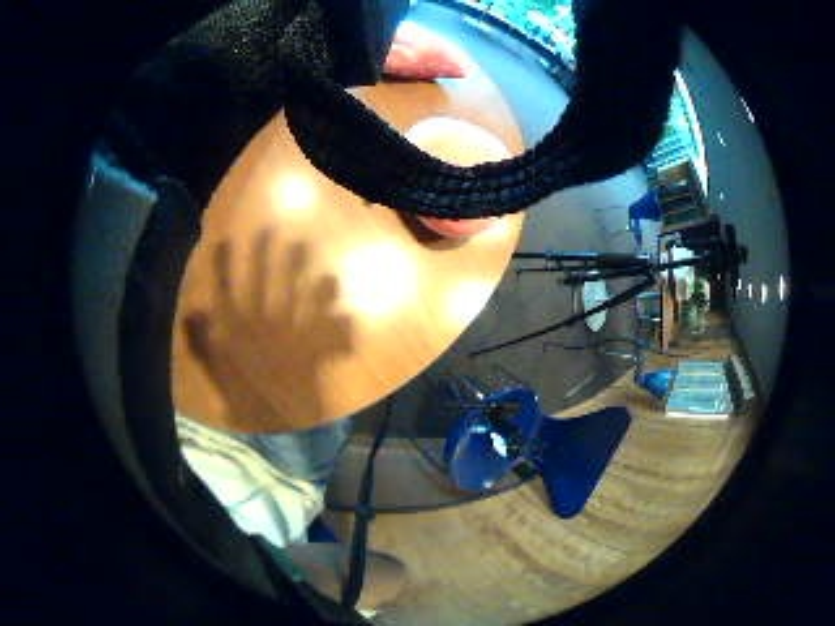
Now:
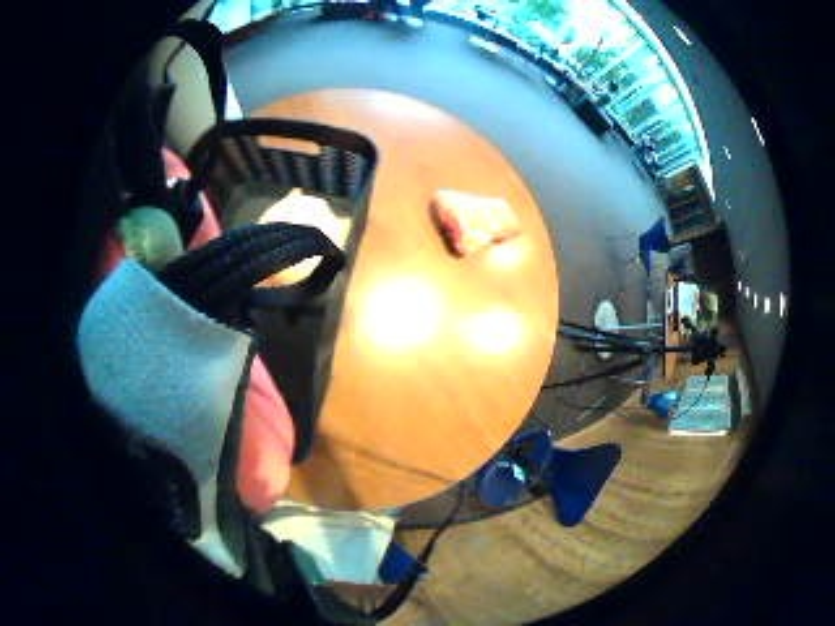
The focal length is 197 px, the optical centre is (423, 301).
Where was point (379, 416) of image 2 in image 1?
[262, 231]
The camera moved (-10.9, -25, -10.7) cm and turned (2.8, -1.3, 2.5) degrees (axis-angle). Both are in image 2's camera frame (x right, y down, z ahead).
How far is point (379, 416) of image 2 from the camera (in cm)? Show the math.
In image 1: (262, 231)
Lens distortion: too large to triangulate
Depth: about 28.9 cm
